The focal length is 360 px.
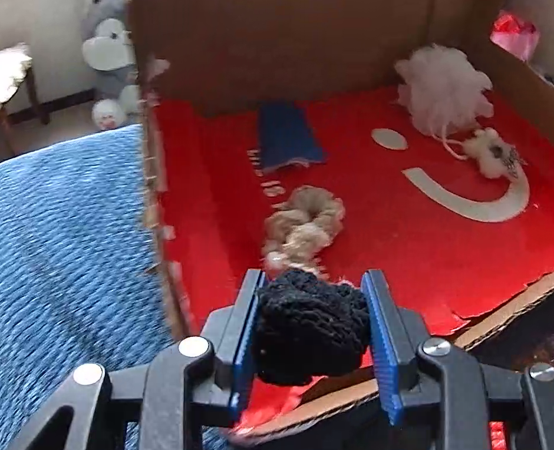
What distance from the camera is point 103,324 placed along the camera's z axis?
19.5cm

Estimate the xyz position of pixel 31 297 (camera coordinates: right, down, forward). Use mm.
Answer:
(-166, 53, 199)

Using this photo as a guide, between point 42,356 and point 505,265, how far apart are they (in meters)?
0.314

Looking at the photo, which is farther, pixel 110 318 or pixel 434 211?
pixel 434 211

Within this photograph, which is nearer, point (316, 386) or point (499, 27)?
point (316, 386)

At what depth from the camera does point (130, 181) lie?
26.9 centimetres

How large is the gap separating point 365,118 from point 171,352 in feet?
0.969

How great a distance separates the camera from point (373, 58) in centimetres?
31.7

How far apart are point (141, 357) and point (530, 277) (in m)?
0.260

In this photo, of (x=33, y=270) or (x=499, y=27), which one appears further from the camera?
(x=499, y=27)

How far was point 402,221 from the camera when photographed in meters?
0.248

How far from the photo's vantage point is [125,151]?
0.292 metres

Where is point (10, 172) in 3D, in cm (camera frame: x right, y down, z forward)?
(-25.1, -4.0, 26.8)

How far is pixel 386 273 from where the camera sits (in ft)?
0.728

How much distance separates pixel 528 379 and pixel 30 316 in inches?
9.98

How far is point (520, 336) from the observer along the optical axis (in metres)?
0.190

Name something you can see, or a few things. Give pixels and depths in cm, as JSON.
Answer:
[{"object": "cardboard box", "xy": [543, 101], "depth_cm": 26.8}, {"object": "grey plush toy", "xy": [110, 51], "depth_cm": 126.4}, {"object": "small cream fluffy toy", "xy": [490, 148], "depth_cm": 28.5}, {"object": "black knitted ball", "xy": [310, 331], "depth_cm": 9.4}, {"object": "beige fluffy scrunchie", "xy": [304, 228], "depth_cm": 19.7}, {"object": "folded blue cloth", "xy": [287, 136], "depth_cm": 28.6}]

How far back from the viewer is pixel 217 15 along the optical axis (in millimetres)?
241
